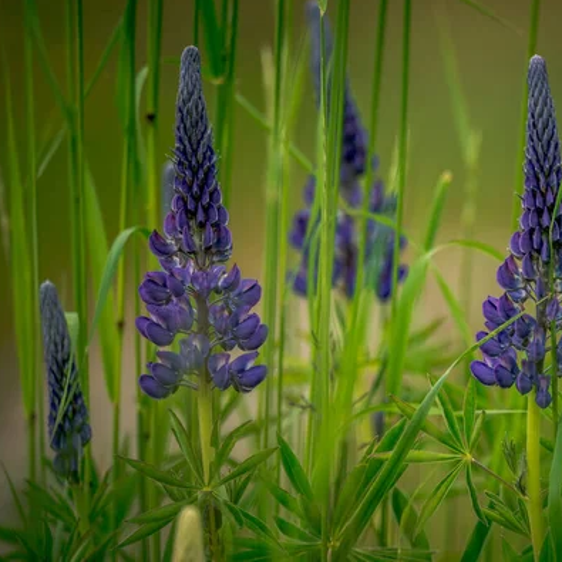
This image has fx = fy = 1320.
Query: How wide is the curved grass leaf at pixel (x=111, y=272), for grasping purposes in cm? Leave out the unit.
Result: 0.7
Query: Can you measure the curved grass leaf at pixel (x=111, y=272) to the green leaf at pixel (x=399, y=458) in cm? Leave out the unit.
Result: 20.7
